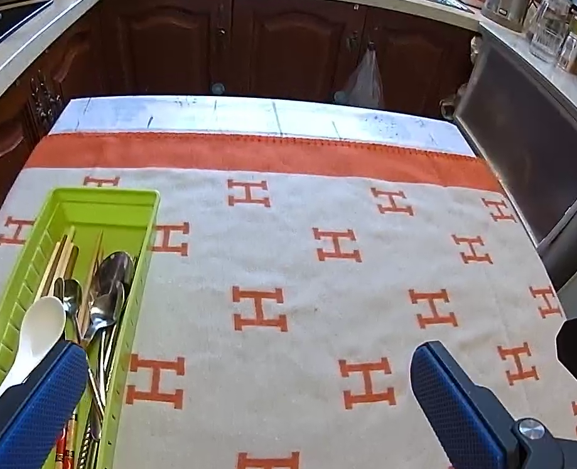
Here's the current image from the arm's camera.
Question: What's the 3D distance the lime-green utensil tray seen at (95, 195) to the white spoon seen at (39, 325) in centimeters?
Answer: Close to 14.3 cm.

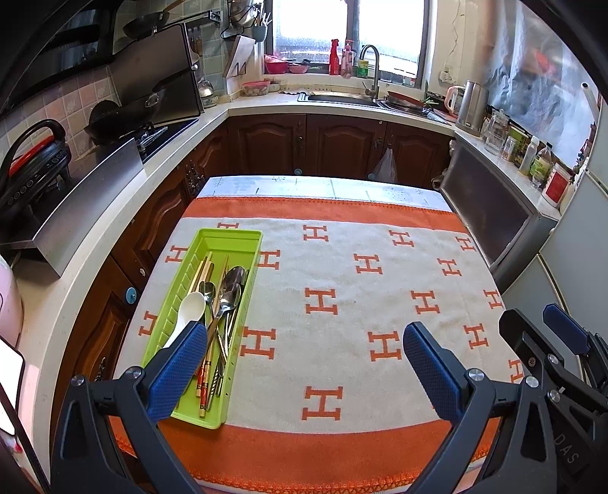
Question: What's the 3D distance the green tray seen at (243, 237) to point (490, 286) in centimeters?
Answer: Close to 49.4 cm.

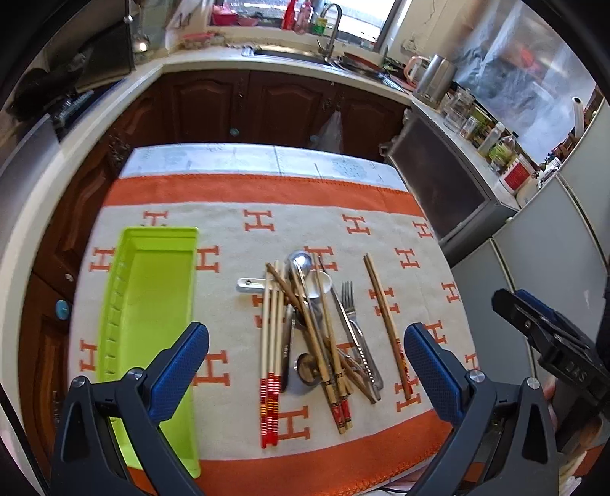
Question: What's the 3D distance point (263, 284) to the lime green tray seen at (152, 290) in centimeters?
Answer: Close to 15.5 cm.

